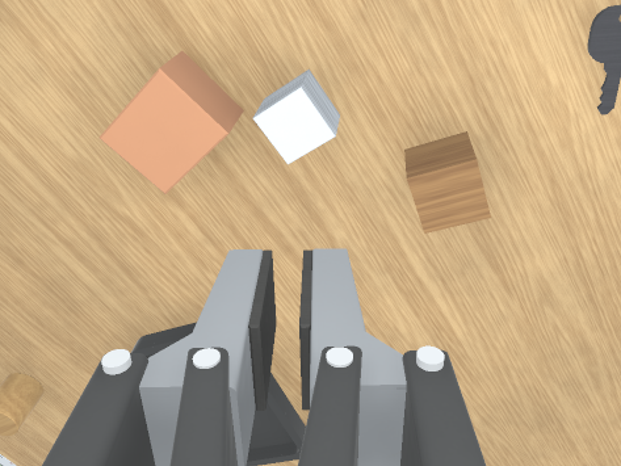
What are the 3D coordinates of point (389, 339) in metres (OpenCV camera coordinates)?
(0.050, 0.067, 0.328)

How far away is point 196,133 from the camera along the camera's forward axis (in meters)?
0.229

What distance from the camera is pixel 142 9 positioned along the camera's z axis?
23.2 centimetres

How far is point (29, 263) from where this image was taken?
33.0 cm

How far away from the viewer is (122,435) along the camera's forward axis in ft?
0.255

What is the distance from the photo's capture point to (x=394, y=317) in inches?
12.48

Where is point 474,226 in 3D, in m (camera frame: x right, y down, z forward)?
(0.088, -0.004, 0.274)

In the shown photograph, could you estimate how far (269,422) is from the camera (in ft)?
1.265

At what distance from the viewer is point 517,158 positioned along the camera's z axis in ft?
0.817

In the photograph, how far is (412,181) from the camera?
22.9 cm

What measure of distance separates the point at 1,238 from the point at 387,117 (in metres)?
0.248
